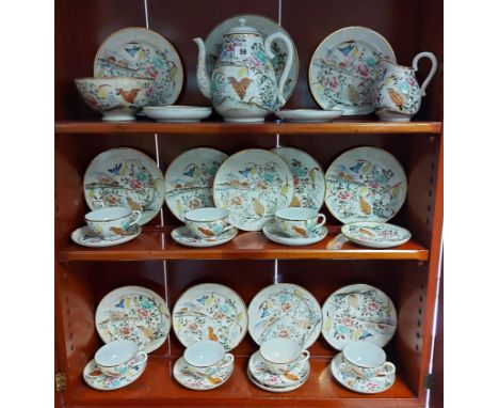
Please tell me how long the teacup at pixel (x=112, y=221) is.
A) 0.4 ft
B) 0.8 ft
A)
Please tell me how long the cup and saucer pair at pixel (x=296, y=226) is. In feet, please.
0.4 ft
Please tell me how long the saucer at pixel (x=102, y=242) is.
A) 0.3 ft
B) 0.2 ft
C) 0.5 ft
C)
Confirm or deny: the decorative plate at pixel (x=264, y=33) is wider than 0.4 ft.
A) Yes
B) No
A)
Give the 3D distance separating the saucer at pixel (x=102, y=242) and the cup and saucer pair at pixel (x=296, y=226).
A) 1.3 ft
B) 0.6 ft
A)
